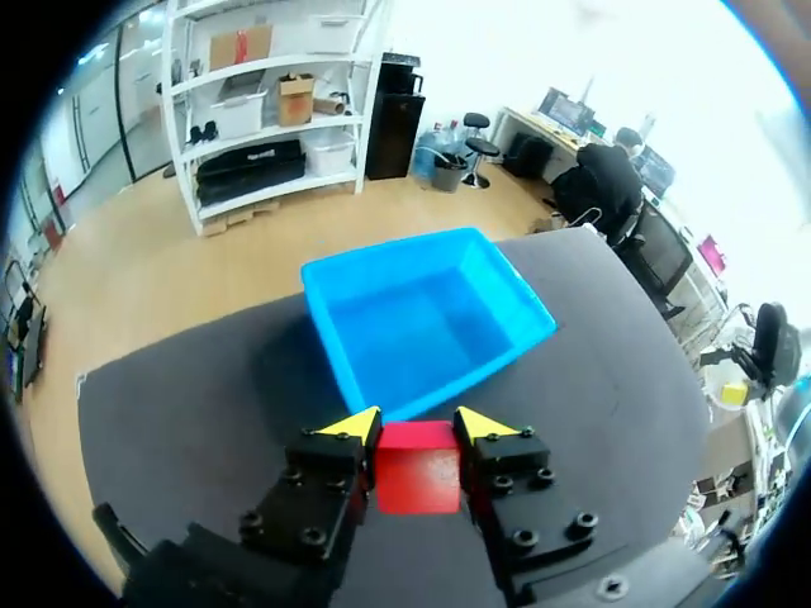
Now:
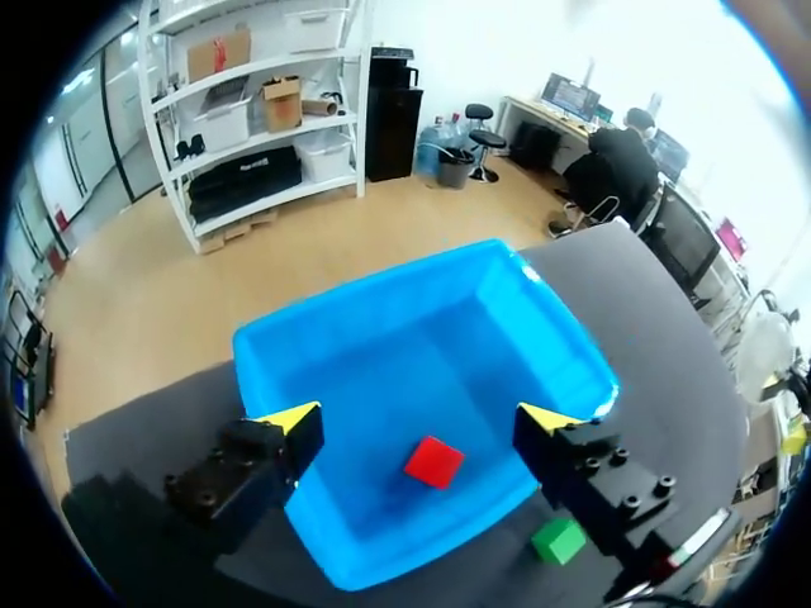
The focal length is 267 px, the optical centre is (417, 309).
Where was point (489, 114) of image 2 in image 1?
[486, 123]
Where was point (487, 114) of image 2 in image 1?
[484, 123]
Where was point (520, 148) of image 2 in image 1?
[513, 158]
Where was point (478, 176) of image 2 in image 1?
[470, 182]
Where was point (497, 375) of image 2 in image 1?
[470, 321]
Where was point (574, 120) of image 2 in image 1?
[567, 134]
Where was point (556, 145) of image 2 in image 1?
[548, 156]
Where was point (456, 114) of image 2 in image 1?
[455, 121]
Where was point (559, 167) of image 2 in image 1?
[549, 178]
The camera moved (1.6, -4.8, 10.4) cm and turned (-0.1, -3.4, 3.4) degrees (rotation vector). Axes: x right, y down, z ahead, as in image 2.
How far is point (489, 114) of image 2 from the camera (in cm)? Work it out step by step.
Same point in image 1: (486, 123)
Lens distortion: too large to triangulate
Depth ≈ 164.4 cm
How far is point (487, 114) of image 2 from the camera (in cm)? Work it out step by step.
Same point in image 1: (484, 123)
Lens distortion: too large to triangulate
Depth ≈ 164.1 cm
